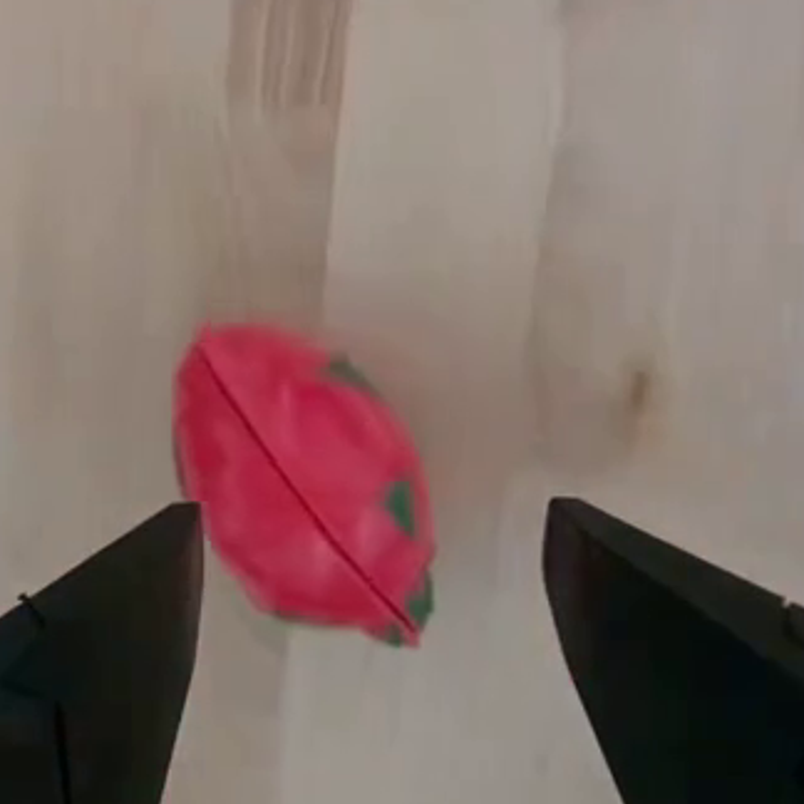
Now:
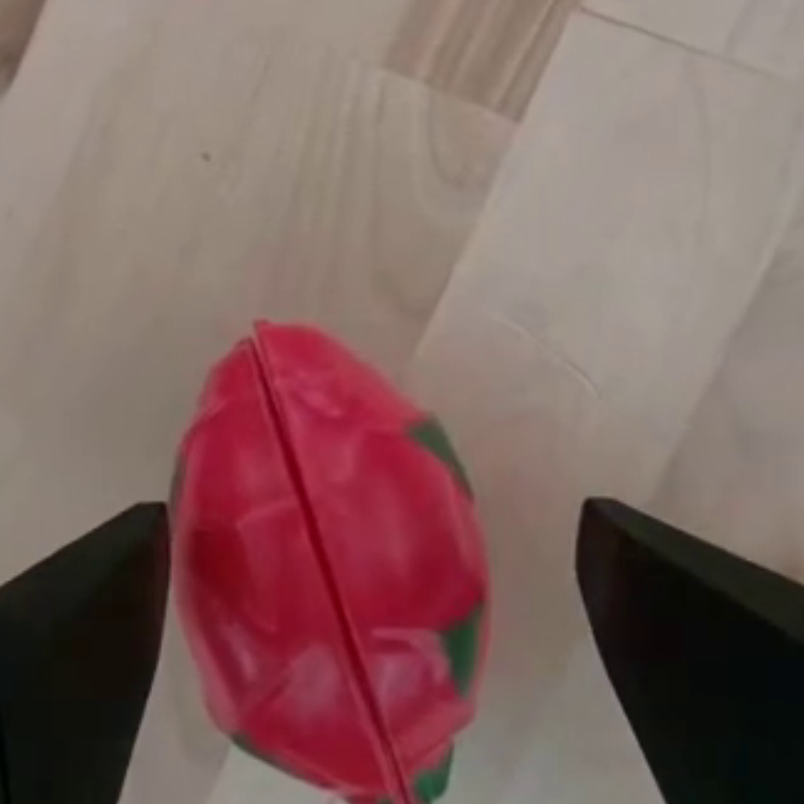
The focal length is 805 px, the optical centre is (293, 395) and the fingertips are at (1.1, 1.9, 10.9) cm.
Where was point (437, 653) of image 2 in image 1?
[388, 520]
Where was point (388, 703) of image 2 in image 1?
[366, 562]
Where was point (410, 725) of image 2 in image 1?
[388, 572]
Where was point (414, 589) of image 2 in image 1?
[358, 482]
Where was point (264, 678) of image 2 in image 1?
[277, 569]
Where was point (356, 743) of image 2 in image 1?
[355, 594]
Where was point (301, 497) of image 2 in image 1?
[261, 447]
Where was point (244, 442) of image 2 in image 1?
[213, 421]
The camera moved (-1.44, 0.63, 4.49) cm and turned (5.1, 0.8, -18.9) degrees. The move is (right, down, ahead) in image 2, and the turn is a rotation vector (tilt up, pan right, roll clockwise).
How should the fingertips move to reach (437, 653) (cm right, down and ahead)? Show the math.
In image 1: (388, 520)
Lens distortion: small
With the camera's turn undone = (388, 520) rotated by (-5.1, -0.8, 18.9) degrees = (320, 616)
Parallax in x = 320 - 437 = -117 px
Pixels from centre = 320 - 293 = 27 px
Depth = (focal length * move right - pixels from centre * move ahead) / parallax = (805 * (-1.44) - 27 * 4.49) / (-117) = (-1159.2 - 121.23) / (-117) = -1280.43 / (-117) = 10.9 cm
Right of the camera = (x - centre x) * depth / focal length = (437 - 293) * 10.9 / 805 = 1.9 cm
Down from the camera = (y - centre y) * depth / focal length = (653 - 395) * 10.9 / 805 = 3.5 cm
Offset = (right, down, depth) - fingertips = (1.9, 3.5, 10.9) - (1.1, 1.9, 10.9) = (0.8, 1.6, 0.0) cm
Between the fingers? maybe
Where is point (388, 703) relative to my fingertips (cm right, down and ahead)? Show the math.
In image 1: (366, 562)
Lens distortion: small
With the camera's turn undone = (366, 562) rotated by (-5.1, -0.8, 18.9) degrees = (285, 650)
Parallax in x = 285 - 388 = -103 px
Pixels from centre = 285 - 293 = -8 px
Depth = (focal length * move right - pixels from centre * move ahead) / parallax = (805 * (-1.44) - (-8) * 4.49) / (-103) = (-1159.2 - (-35.92)) / (-103) = -1123.28 / (-103) = 10.9 cm
Right of the camera = (x - centre x) * depth / focal length = (388 - 293) * 10.9 / 805 = 1.3 cm
Down from the camera = (y - centre y) * depth / focal length = (703 - 395) * 10.9 / 805 = 4.2 cm
Offset = (right, down, depth) - fingertips = (1.3, 4.2, 10.9) - (1.1, 1.9, 10.9) = (0.2, 2.3, 0.0) cm
Between the fingers? no
